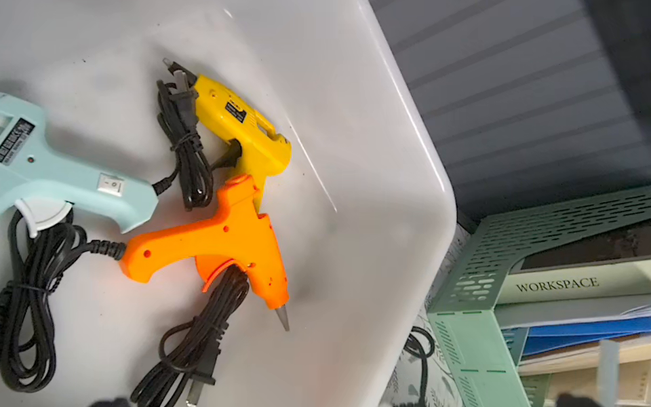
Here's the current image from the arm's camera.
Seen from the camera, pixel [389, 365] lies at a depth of 32.5 centimetres.
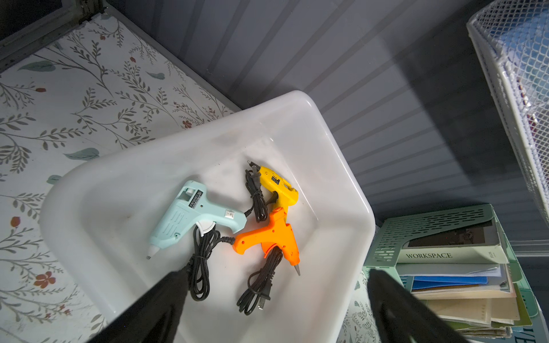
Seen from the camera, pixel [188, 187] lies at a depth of 29.4 centimetres.
